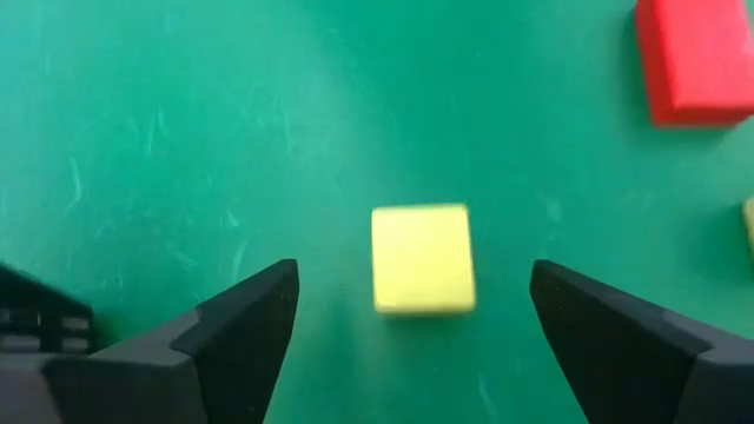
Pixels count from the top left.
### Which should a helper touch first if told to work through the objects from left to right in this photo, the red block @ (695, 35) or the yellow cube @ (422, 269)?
the yellow cube

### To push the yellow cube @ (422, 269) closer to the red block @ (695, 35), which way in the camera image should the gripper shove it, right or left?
right

